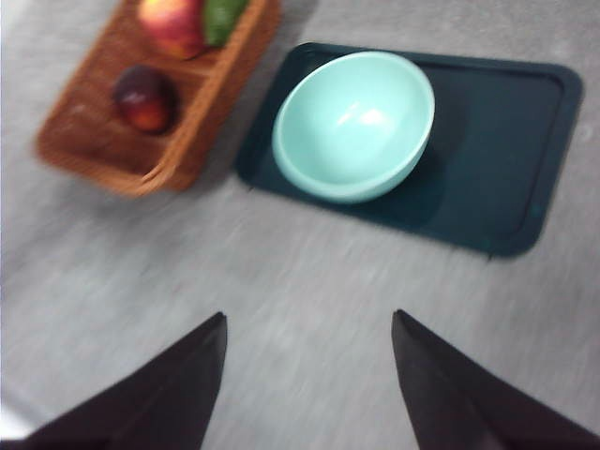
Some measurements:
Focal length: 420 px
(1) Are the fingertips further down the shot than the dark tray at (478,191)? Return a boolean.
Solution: true
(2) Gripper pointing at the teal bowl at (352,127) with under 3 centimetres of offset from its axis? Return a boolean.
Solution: false
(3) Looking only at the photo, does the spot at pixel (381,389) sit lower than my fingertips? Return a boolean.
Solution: true
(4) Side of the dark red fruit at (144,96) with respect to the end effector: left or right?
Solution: left
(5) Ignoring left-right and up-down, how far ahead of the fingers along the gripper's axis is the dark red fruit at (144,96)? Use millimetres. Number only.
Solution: 323
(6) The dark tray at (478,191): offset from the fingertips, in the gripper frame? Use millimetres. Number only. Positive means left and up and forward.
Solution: [-129, -22, 204]
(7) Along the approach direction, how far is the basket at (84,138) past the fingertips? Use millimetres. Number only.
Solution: 368
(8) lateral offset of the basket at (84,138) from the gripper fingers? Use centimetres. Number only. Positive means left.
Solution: 24.6
